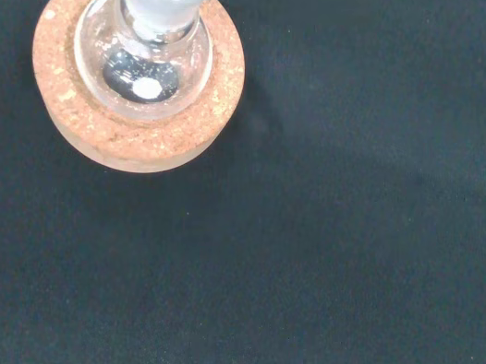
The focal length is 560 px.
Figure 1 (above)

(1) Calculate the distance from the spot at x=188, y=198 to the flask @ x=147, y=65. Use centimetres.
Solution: 6.4 centimetres
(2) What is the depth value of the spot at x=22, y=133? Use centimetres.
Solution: 22.8 centimetres
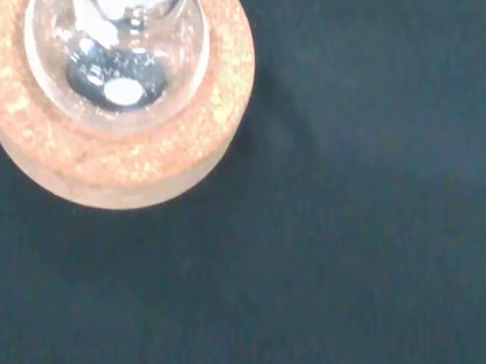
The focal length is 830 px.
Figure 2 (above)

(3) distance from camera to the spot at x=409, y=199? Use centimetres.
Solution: 27.3 centimetres
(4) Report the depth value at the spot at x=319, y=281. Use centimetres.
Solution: 26.1 centimetres
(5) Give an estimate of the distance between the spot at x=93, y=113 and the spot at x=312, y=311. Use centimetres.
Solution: 9.0 centimetres
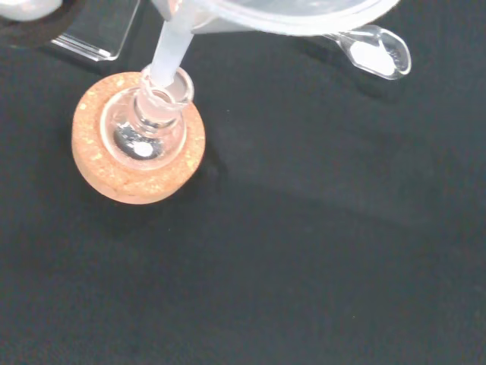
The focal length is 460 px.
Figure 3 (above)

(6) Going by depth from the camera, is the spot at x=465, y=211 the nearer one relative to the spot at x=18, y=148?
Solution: Nope
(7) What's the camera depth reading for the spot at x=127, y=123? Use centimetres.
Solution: 26.3 centimetres
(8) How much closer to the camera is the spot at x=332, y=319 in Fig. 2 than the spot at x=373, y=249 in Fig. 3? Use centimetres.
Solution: 10.0 centimetres
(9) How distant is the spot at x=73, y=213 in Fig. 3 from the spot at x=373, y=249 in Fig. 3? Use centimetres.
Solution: 21.9 centimetres
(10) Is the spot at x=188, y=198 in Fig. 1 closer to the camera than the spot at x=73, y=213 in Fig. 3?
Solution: Yep
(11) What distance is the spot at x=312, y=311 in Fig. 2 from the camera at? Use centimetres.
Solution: 25.8 centimetres
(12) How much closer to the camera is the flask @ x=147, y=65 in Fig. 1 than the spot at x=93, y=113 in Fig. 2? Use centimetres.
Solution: 3.2 centimetres
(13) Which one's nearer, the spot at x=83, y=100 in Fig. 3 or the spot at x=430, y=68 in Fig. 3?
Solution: The spot at x=83, y=100 in Fig. 3
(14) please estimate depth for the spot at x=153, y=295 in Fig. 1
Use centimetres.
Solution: 22.9 centimetres
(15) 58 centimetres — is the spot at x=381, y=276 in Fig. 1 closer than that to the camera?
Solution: Yep
